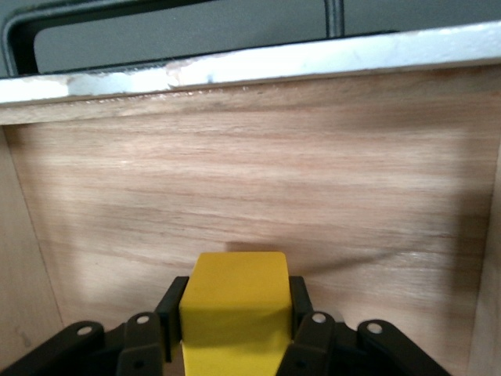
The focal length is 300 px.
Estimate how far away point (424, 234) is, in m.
0.16
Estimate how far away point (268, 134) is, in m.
0.16
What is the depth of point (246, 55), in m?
0.10
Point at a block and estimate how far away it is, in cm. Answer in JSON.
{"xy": [236, 307], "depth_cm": 12.4}
